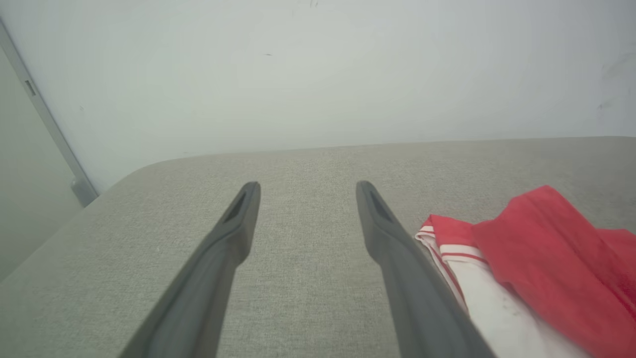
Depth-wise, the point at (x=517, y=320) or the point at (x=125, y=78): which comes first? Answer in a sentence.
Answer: The point at (x=517, y=320) is closer to the camera.
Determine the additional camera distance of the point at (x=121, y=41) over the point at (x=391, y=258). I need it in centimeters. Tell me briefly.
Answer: 46.4 cm behind.
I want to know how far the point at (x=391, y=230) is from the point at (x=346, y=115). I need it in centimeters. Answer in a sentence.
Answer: It comes to 56.0 cm.
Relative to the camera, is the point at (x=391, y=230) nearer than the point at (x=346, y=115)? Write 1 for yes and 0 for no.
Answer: 1
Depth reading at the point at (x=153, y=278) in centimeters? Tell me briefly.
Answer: Around 23.0 cm.
